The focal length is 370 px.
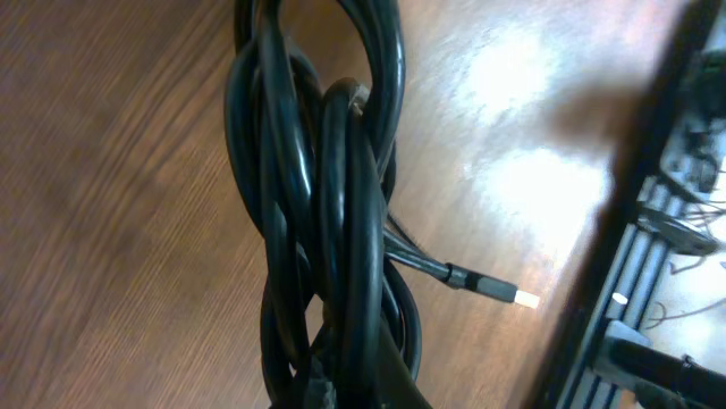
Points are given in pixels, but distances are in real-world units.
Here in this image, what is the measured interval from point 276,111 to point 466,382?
0.277 m

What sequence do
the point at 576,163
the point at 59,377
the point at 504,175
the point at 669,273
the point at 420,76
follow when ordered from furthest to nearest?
the point at 669,273 → the point at 576,163 → the point at 504,175 → the point at 420,76 → the point at 59,377

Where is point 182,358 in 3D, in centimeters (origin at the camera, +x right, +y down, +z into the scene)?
(-11.2, 9.4, 22.4)

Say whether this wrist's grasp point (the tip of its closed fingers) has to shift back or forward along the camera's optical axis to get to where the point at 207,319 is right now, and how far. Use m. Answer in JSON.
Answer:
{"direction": "forward", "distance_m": 0.133}

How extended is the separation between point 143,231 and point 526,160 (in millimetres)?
281

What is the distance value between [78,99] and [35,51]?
0.031 meters

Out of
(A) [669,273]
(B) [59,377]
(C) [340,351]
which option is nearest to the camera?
(C) [340,351]

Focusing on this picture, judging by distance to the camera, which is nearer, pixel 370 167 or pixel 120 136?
pixel 370 167

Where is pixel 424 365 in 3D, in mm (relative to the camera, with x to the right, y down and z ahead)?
(45, 119, 273)

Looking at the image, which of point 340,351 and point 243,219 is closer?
point 340,351

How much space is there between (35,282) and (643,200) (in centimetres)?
43.3

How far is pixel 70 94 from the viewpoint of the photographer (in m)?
0.207

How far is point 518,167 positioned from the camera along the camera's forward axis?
11.68 inches

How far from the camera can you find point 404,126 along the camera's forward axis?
26.7 centimetres

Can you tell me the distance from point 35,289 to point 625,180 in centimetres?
44.3

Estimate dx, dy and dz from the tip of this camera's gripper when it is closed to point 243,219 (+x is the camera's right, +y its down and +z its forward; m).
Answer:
(-0.076, -0.025, 0.139)

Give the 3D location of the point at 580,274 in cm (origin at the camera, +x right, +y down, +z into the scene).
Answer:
(18.6, 5.9, 31.4)

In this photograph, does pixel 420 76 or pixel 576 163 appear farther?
pixel 576 163

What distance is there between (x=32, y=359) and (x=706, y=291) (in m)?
0.545

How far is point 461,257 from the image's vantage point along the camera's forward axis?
11.07 inches

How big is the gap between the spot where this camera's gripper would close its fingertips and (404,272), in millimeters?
176

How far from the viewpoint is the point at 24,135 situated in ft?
0.657

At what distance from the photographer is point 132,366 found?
8.51 inches

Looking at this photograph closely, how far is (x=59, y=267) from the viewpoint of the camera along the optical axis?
0.674ft

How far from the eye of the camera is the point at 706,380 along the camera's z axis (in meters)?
0.235

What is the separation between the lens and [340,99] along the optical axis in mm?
85

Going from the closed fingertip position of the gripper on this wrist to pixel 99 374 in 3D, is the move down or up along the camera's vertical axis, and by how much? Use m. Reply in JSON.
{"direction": "down", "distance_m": 0.064}
